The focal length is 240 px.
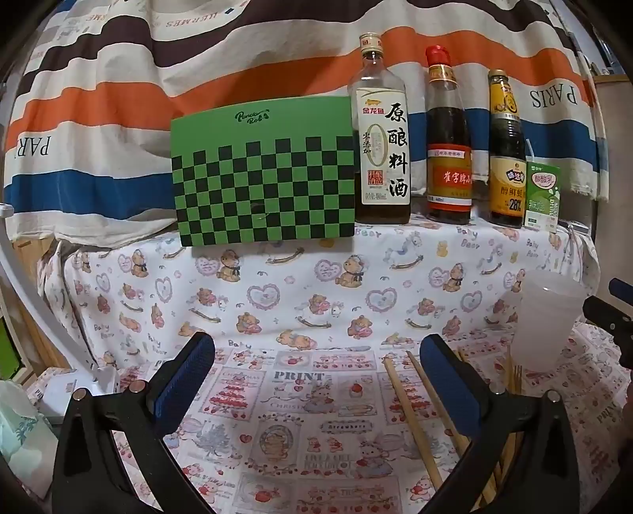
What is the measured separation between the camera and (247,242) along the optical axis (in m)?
0.24

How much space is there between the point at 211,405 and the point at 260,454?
0.249 feet

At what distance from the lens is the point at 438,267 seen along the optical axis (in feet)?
0.84

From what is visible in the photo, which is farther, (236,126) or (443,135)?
(443,135)

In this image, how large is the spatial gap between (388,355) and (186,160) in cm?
30.3

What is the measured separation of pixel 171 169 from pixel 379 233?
276mm

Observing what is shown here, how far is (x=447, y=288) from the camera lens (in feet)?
0.87

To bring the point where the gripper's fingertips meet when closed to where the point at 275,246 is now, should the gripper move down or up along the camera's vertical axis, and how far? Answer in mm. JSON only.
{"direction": "up", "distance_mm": 53}

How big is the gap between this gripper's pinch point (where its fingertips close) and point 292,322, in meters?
0.15

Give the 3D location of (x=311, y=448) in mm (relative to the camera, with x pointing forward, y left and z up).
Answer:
(154, 3, -148)

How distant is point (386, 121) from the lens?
229 mm

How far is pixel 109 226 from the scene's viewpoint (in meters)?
0.24

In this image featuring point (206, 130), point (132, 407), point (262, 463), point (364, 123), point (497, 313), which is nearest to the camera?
point (132, 407)

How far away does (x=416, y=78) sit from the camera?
9.11 inches

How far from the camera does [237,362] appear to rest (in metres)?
0.26

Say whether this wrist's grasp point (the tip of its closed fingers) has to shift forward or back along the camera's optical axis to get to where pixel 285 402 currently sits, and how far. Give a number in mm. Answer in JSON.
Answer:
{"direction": "forward", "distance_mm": 75}

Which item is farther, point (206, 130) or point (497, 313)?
point (497, 313)

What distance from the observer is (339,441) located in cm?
15.9

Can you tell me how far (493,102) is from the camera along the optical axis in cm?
22.0

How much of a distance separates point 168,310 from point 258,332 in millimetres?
120

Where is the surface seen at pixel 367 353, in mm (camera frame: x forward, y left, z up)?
(274, -63, -108)

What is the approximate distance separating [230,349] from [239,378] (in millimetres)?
56

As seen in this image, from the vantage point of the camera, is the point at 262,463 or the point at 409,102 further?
the point at 409,102

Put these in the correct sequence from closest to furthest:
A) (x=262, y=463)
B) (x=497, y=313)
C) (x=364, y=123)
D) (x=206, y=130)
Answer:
(x=262, y=463) < (x=206, y=130) < (x=364, y=123) < (x=497, y=313)

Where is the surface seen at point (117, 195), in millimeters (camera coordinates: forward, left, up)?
(237, 266, 93)

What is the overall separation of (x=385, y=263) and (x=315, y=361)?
0.14 m

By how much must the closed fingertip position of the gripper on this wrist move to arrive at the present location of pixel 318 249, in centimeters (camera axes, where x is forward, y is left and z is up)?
(11.6, -0.3, 5.0)
